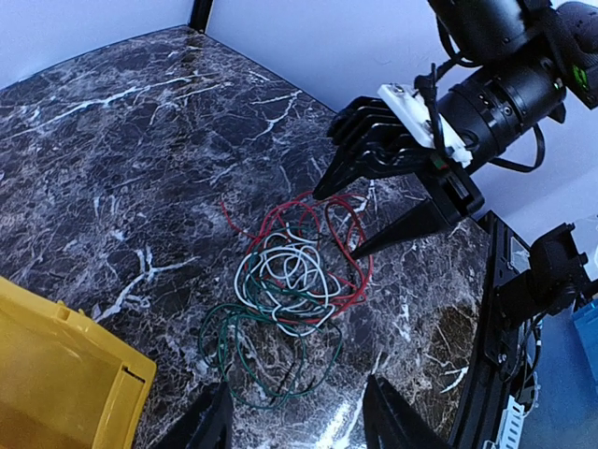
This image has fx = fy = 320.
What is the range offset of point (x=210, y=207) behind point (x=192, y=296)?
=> 5.8 centimetres behind.
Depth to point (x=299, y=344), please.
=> Point (x=299, y=344) sits about 26.6 centimetres away.
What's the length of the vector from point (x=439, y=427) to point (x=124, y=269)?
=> Looks like 33.5 centimetres.
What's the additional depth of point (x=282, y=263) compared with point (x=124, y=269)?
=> About 6.1 centimetres.
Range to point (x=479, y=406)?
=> 28.2 centimetres, roughly.
